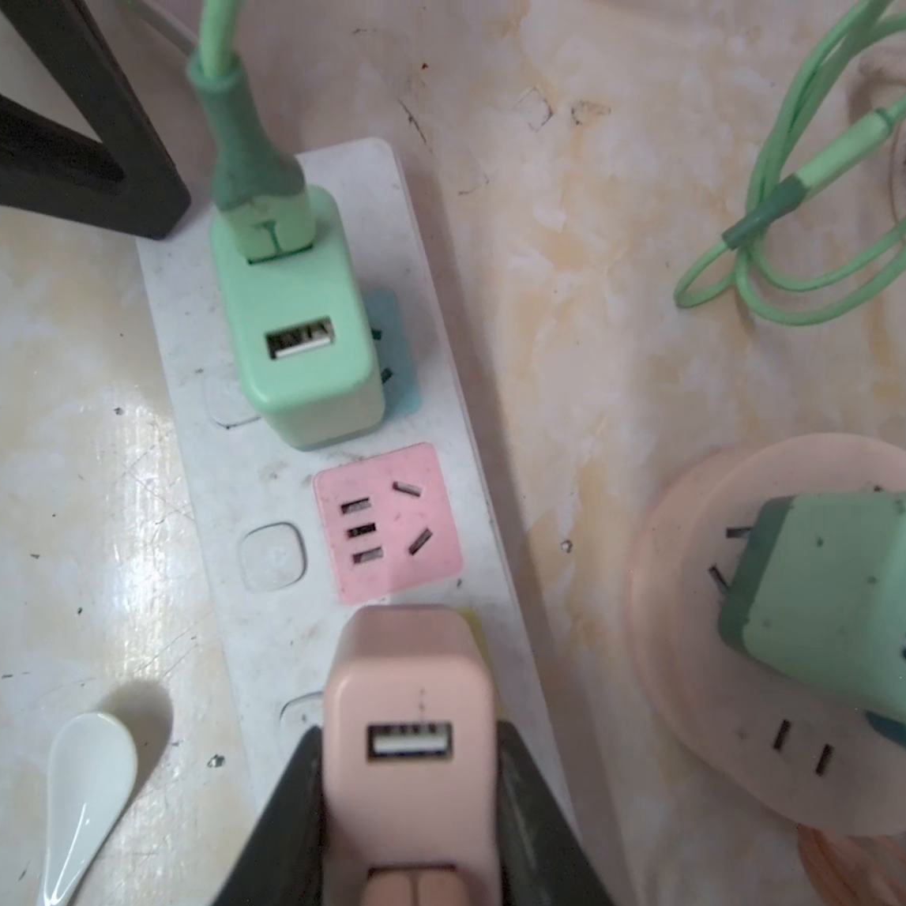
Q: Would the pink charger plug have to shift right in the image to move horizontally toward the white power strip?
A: No
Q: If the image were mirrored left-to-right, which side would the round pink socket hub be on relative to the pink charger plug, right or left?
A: Left
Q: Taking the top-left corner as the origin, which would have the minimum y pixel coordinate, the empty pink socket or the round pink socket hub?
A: The empty pink socket
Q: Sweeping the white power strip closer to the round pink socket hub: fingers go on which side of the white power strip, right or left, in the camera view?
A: Left
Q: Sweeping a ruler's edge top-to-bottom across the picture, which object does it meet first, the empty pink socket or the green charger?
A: The green charger
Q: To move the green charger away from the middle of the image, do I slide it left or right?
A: Left
